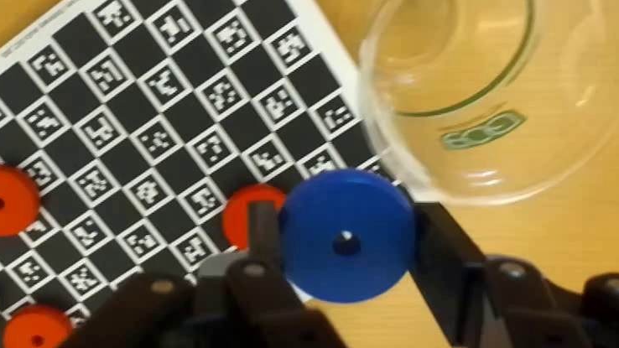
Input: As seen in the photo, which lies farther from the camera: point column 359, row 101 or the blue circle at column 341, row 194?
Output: Point column 359, row 101
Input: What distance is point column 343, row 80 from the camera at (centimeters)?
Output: 30.0cm
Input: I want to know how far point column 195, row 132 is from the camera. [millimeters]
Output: 300mm
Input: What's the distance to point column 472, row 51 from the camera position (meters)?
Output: 0.317m
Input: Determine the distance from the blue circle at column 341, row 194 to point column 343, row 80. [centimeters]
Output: 14.6cm
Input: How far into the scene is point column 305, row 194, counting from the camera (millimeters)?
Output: 164mm
